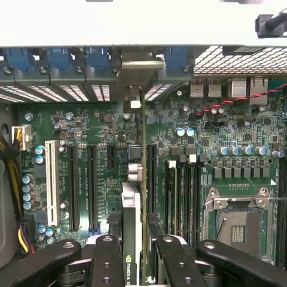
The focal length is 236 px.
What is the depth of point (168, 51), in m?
0.121
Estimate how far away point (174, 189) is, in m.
0.225
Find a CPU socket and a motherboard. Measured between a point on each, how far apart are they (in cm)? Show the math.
CPU socket: pixel (236, 230), depth ≈ 25.4 cm
Motherboard: pixel (107, 128), depth ≈ 24.5 cm
Gap across the image ≈ 17.7 cm
Depth gap = 25.4 - 24.5 = 0.9 cm
Total distance = sqrt(gap across the image^2 + depth gap^2) = sqrt(17.7^2 + 0.9^2) = 17.7 cm
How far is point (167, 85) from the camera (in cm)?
15.3
